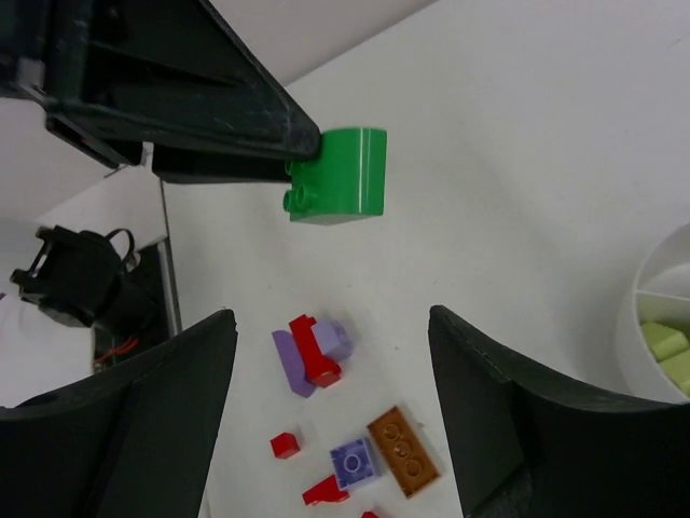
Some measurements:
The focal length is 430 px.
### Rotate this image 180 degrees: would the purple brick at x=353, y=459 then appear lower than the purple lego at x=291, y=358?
No.

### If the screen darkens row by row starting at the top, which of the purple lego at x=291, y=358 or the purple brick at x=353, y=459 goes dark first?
The purple lego.

